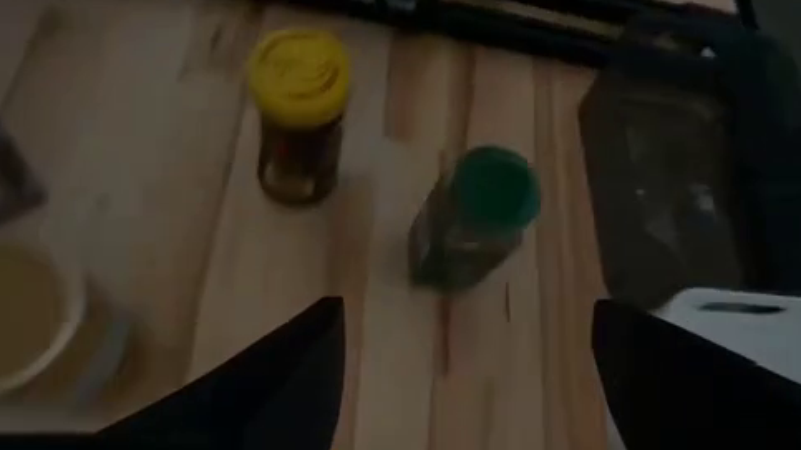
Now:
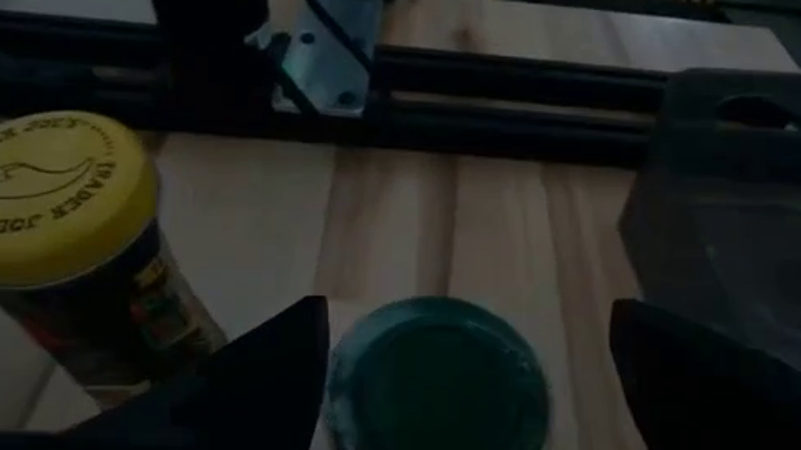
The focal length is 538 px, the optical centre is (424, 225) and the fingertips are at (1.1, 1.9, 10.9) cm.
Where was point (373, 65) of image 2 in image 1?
out of view
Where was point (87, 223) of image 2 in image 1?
[330, 100]
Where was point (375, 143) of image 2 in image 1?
[418, 27]
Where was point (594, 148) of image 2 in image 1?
[571, 51]
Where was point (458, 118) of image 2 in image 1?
[481, 16]
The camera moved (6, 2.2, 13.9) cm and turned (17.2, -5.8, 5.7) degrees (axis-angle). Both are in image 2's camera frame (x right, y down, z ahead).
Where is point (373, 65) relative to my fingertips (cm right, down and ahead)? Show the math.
In image 1: out of view, so can't triangulate
Depth by eye: about 32.3 cm
Right of the camera = (x - centre x) * depth / focal length = (373 - 424) * 32.3 / 538 = -3.1 cm
Down from the camera = (y - centre y) * depth / focal length = (65 - 225) * 32.3 / 538 = -9.6 cm
From the fingertips = (right, down, depth) - fingertips = (-3.1, -9.6, 32.3) - (1.1, 1.9, 10.9) = (-4.2, -11.5, 21.4) cm
If I closed now, would that point be between the fingertips? no
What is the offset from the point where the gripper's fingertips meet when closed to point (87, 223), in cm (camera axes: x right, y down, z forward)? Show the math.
In image 1: (330, 100)
Lens distortion: small
Corrected for the turn = (330, 100) rotated by (-17.2, 5.8, -5.7) degrees = (383, 271)
Shift in x = 383 - 87 = 296 px
Pixels from centre = 383 - 424 = -41 px
Depth = (focal length * move right - pixels from centre * move ahead) / shift = (538 * 6 - (-41) * 13.9) / 296 = (3228 - (-569.9)) / 296 = 3797.9 / 296 = 12.8 cm
Right of the camera = (x - centre x) * depth / focal length = (87 - 424) * 12.8 / 538 = -8.0 cm
Down from the camera = (y - centre y) * depth / focal length = (223 - 225) * 12.8 / 538 = 0.0 cm
From the fingertips = (right, down, depth) - fingertips = (-8.0, 0.0, 12.8) - (1.1, 1.9, 10.9) = (-9.1, -1.9, 1.9) cm
If I closed now, would that point be between the fingertips? no
